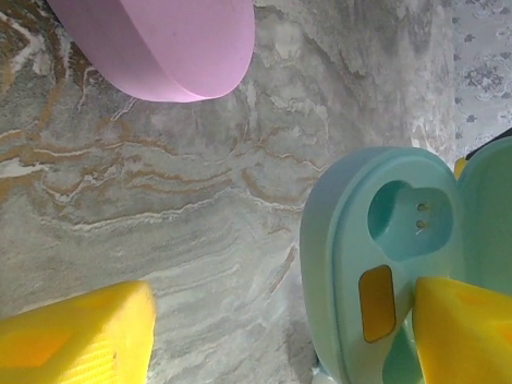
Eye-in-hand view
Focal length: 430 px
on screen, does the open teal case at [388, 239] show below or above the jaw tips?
Above.
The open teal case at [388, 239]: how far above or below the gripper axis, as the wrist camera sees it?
Up 1.2 cm.
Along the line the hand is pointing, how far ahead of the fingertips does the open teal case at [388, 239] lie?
0.7 cm.
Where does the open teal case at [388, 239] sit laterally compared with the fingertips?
Right 2.4 cm.
